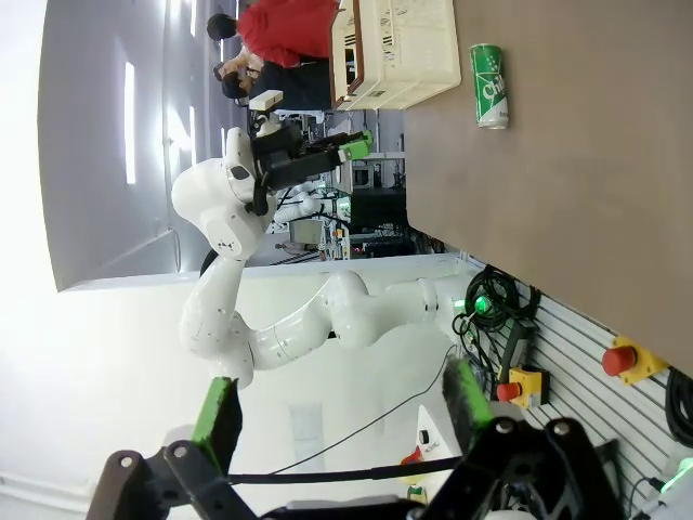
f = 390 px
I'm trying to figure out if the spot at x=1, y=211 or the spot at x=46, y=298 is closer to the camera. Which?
the spot at x=46, y=298
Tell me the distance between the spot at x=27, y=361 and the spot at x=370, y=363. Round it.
48 inches
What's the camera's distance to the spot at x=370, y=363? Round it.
44 inches
